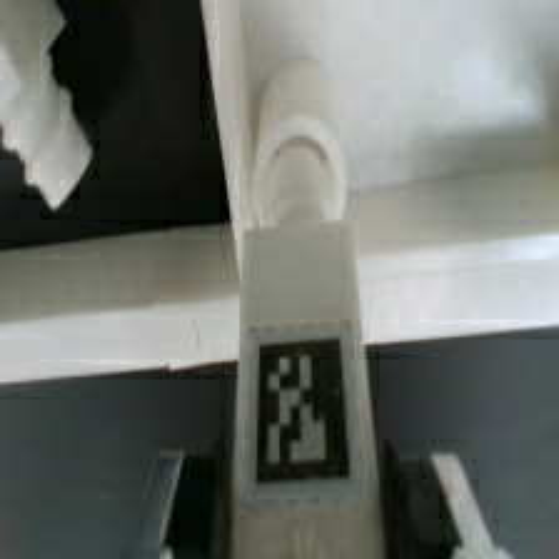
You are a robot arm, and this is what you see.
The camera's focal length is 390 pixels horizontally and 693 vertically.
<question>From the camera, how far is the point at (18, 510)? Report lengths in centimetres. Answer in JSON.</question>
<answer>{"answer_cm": 27.9}</answer>
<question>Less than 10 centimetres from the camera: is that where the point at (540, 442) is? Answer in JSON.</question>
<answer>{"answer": false}</answer>
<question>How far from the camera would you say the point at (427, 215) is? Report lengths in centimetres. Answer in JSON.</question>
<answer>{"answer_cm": 15.6}</answer>
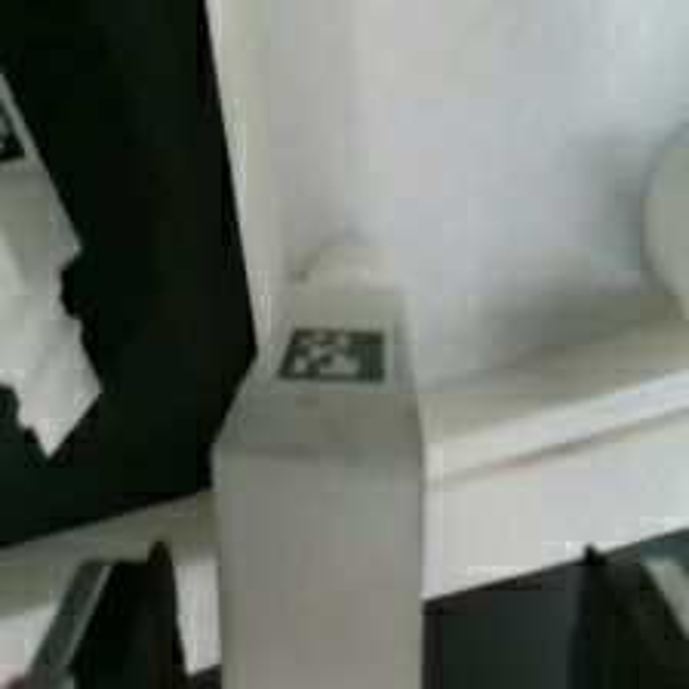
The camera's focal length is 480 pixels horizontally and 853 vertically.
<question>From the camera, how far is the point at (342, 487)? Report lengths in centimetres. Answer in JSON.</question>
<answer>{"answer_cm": 7.2}</answer>
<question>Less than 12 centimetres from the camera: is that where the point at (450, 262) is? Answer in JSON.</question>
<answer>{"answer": false}</answer>
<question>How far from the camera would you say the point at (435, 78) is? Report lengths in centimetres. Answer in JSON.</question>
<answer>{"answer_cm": 15.0}</answer>
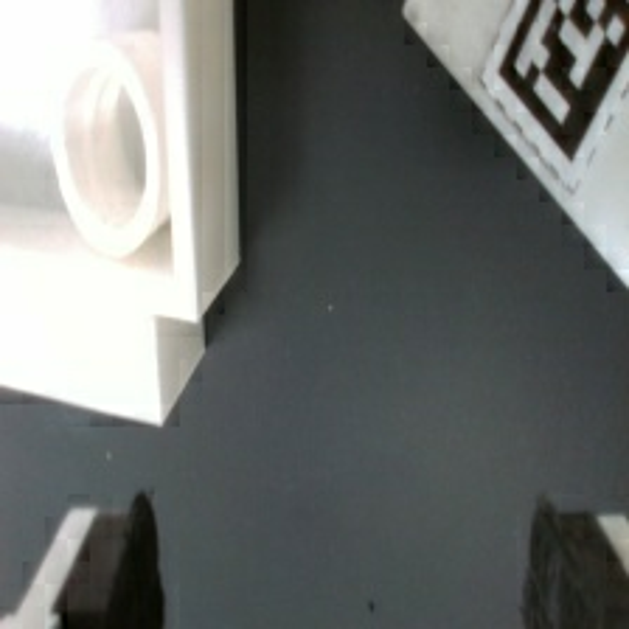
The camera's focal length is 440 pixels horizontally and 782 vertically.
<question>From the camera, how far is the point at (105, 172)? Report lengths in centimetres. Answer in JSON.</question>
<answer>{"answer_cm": 13.4}</answer>
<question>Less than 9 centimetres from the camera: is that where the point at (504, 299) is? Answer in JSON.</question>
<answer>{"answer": false}</answer>
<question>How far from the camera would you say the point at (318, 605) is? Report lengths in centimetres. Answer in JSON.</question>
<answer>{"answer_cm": 17.8}</answer>
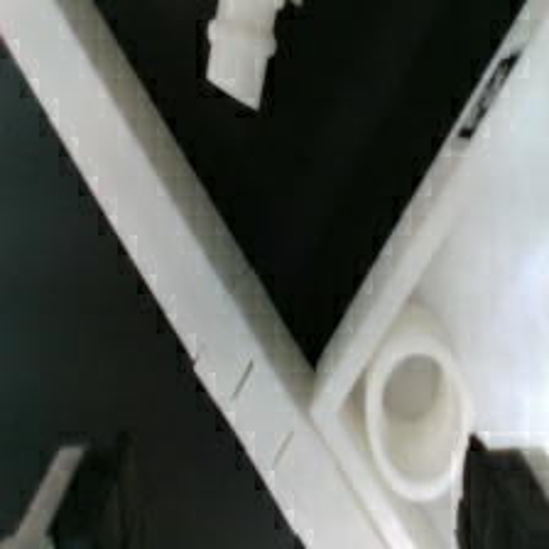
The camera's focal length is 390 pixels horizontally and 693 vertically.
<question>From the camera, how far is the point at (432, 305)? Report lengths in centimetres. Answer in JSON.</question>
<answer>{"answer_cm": 14.8}</answer>
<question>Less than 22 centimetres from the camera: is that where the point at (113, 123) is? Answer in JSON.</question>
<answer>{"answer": true}</answer>
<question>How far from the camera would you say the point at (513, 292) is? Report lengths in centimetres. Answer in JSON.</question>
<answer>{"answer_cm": 14.2}</answer>
